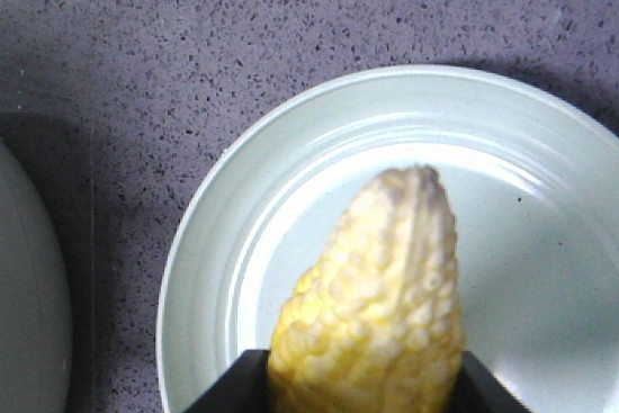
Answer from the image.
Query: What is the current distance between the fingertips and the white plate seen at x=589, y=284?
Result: 9 cm.
